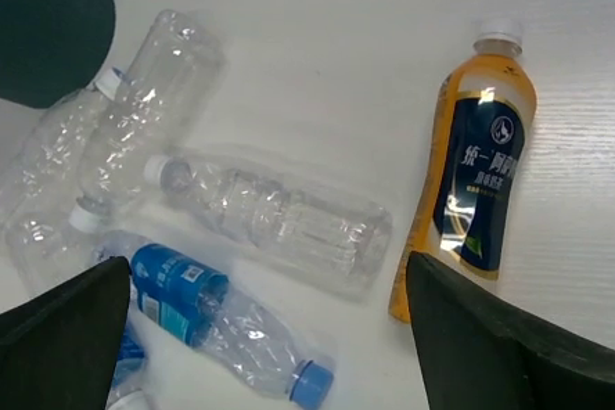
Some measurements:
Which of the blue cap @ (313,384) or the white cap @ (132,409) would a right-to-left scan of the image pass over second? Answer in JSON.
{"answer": "the white cap"}
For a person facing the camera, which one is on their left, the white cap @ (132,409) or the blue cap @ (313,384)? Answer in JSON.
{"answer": "the blue cap"}
